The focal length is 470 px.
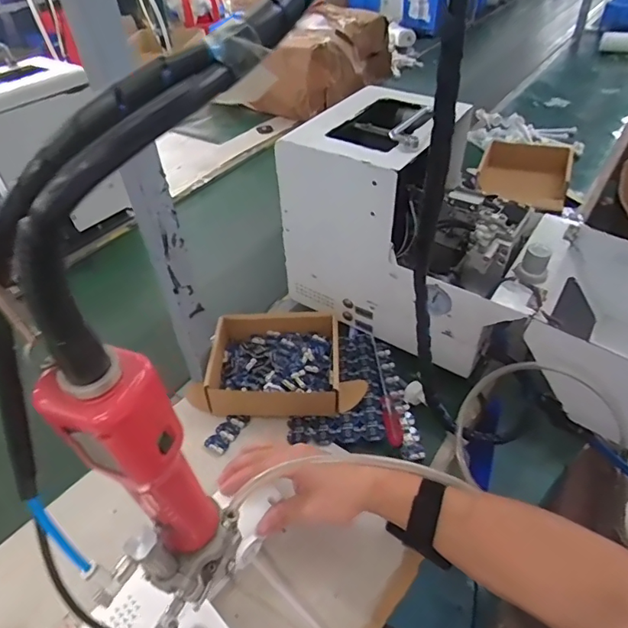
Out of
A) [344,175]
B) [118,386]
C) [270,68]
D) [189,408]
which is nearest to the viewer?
[118,386]

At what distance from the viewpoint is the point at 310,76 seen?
113.0 cm

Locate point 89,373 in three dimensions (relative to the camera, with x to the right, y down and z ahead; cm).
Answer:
(-7.9, 2.1, 16.5)

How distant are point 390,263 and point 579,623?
39.1cm

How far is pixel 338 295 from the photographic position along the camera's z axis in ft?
2.24

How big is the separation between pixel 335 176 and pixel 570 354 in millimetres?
329

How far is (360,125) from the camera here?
2.018 ft

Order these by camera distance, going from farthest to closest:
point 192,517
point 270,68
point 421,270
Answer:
1. point 270,68
2. point 421,270
3. point 192,517

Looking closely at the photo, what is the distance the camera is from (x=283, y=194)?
2.037ft

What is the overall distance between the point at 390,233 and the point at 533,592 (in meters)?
0.38

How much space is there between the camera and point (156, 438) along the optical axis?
19.6cm

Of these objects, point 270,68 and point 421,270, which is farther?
point 270,68

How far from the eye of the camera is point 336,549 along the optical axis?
0.49 meters

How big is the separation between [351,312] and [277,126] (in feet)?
2.60

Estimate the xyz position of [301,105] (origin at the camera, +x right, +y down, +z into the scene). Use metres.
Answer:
(-0.032, -0.528, 1.199)

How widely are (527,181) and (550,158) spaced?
0.216 ft

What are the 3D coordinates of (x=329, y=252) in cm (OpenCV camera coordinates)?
(2.1, -8.3, 63.9)

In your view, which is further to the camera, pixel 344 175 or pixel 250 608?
pixel 344 175

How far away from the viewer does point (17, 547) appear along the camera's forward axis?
0.47 metres

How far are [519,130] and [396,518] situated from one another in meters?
1.02

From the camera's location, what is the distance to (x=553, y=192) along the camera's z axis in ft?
3.40

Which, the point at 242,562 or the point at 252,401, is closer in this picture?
the point at 242,562

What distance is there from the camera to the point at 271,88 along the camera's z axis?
121.9 centimetres
